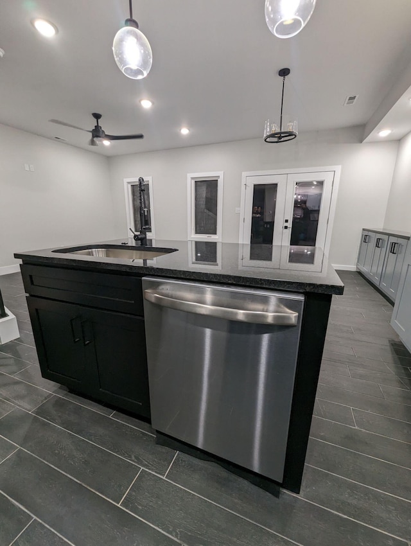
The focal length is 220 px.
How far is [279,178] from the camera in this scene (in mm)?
4598

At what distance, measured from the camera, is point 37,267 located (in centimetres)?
126

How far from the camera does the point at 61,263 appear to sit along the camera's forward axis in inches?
45.4

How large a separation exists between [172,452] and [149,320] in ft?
2.35

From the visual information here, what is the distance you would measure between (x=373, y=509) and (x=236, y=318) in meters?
0.99

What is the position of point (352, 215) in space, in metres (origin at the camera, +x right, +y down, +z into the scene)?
(2.96, -1.15, 4.40)

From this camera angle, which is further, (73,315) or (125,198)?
(125,198)

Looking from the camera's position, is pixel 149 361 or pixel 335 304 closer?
pixel 149 361

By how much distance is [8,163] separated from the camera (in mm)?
4156

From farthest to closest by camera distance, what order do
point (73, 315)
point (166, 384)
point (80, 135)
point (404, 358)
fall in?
point (80, 135), point (404, 358), point (73, 315), point (166, 384)

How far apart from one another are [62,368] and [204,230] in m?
4.55

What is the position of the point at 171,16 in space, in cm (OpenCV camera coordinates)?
(-30, -220, 188)

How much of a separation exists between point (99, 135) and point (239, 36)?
241 centimetres

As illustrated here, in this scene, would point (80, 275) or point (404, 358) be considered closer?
point (80, 275)

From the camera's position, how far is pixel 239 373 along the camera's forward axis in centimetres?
85

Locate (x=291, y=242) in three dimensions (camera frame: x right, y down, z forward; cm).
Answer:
(187, -67, 479)

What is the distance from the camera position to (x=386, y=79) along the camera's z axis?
271 centimetres

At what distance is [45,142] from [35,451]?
5766mm

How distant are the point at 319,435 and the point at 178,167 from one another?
5583 millimetres

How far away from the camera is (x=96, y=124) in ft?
13.2

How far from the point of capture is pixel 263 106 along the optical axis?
11.0 feet

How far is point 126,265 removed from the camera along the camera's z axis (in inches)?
39.2

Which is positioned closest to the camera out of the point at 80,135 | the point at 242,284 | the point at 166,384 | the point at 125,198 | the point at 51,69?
the point at 242,284
